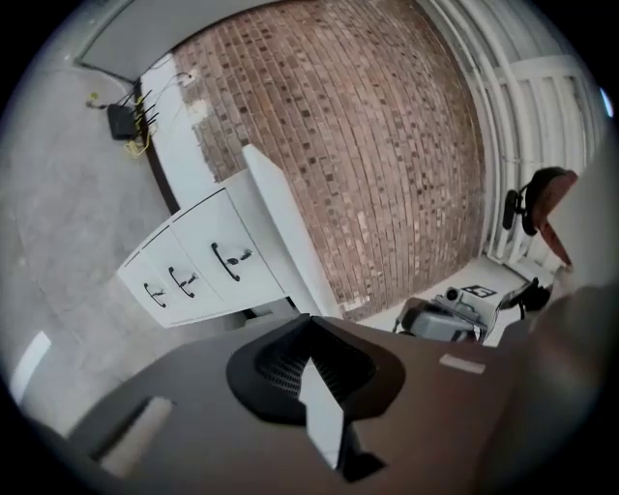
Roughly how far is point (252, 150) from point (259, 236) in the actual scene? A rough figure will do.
about 16 cm
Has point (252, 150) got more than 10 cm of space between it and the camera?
yes
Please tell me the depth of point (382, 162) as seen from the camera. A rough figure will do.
about 74 cm
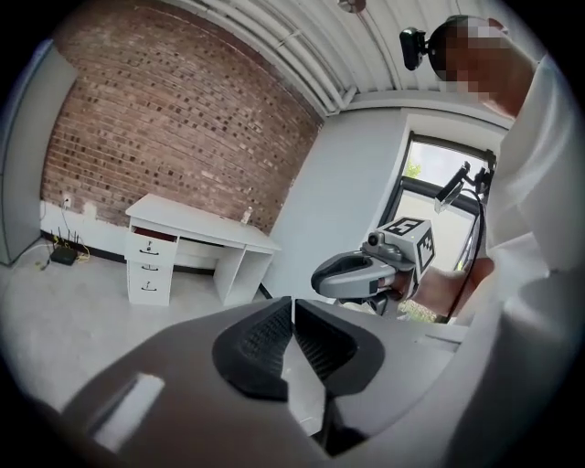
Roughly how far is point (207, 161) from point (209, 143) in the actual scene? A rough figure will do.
about 17 cm
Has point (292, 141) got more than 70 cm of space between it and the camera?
yes
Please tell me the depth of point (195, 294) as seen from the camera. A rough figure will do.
about 112 cm
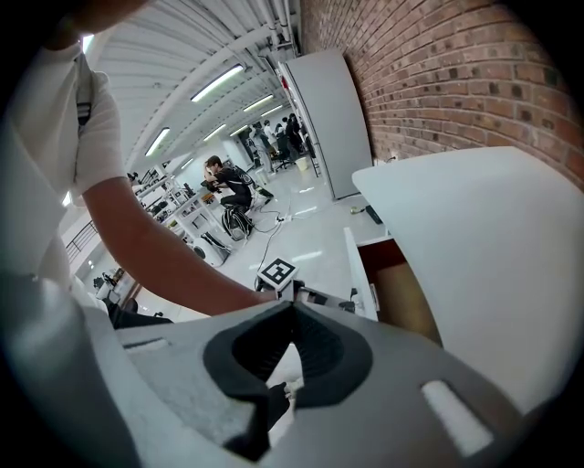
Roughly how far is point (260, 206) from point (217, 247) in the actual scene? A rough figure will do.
about 113 cm
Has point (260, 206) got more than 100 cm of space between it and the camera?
yes
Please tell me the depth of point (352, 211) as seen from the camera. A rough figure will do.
about 131 cm
